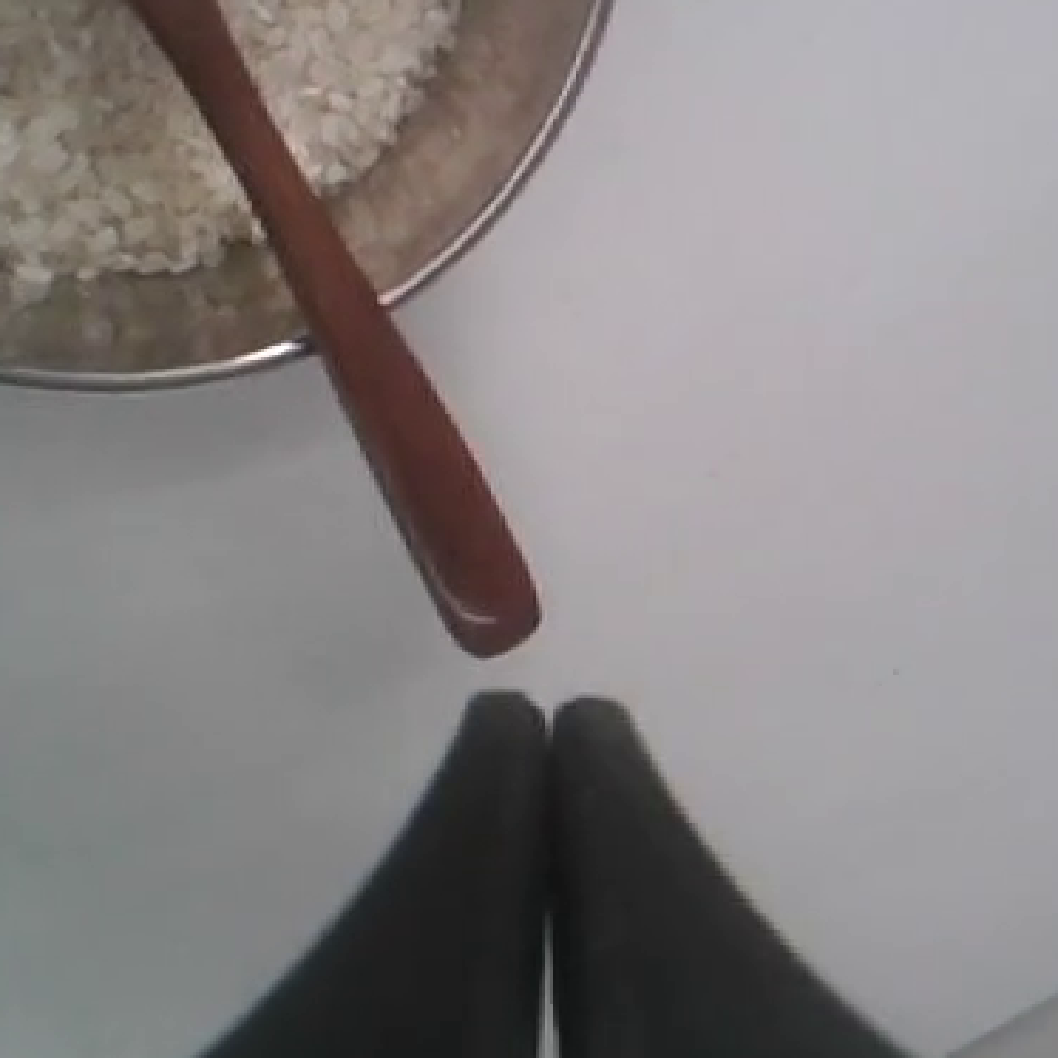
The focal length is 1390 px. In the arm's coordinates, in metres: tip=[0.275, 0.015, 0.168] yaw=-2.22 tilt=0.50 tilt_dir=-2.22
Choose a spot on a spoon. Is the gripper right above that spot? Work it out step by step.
Spoon: pixel (330, 296)
Going straight down, the gripper lands at: (95, 366)
Error right in the image ≈ 0.016 m
Error up in the image ≈ 0.028 m
Image right, in the arm's axes = (cos(yaw), sin(yaw)) = (cos(-2.22), sin(-2.22)) = (-0.605, -0.797)
Image up, in the arm's axes = (-sin(yaw), cos(yaw)) = (0.797, -0.605)
Move = error right × image right + error up × image up = 0.016 × (-0.605, -0.797) + 0.028 × (0.797, -0.605) = (0.013, -0.030) m
Goal = tip + move = (0.275, 0.015) + (0.013, -0.030) = (0.288, -0.015) m
Distance to move = √(0.013² + (-0.030)²) = 0.033 m
Lined up (within 0.02 m)? 0.033 ≥ 0.02, so no
